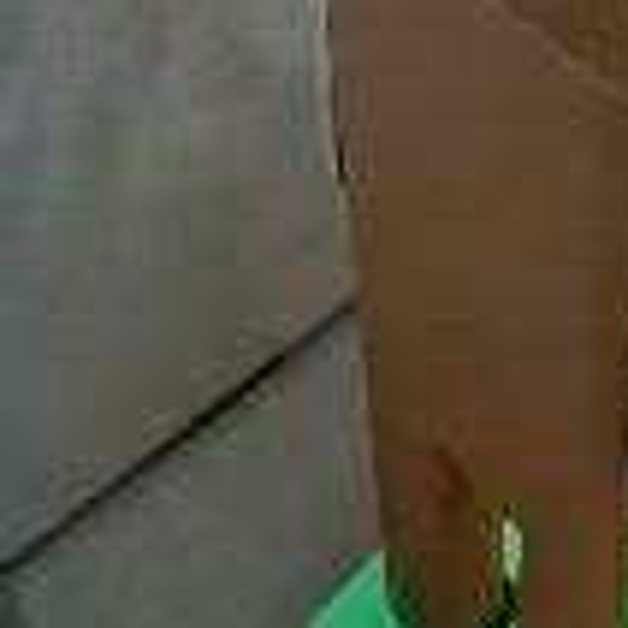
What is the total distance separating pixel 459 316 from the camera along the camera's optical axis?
0.152 metres

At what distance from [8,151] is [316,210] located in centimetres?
10.5

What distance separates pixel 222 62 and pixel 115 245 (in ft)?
0.204

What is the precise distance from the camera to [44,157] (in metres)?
0.333

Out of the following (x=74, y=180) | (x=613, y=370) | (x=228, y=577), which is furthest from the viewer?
(x=74, y=180)

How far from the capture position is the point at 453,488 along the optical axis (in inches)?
7.77

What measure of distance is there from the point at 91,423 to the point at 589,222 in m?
0.249

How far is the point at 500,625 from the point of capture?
26.3 cm

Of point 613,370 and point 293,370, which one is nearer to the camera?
point 613,370

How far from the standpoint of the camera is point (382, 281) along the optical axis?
0.557 feet

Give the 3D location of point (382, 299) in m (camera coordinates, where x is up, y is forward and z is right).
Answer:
(0.002, 0.173, 0.013)

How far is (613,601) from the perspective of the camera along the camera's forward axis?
0.530 ft

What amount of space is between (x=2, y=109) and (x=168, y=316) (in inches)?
2.84

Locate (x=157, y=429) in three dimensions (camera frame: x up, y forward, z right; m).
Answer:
(-0.032, 0.341, -0.055)

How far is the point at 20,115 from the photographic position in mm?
331

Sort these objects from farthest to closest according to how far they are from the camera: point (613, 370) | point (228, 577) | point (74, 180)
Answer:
point (74, 180) > point (228, 577) > point (613, 370)

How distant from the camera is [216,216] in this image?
0.348m

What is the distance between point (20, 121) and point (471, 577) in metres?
0.198

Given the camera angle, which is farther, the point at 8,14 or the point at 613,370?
the point at 8,14

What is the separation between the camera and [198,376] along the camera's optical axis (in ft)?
1.134

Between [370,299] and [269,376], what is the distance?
0.598 feet

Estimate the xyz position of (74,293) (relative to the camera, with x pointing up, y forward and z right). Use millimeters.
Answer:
(4, 335, -80)
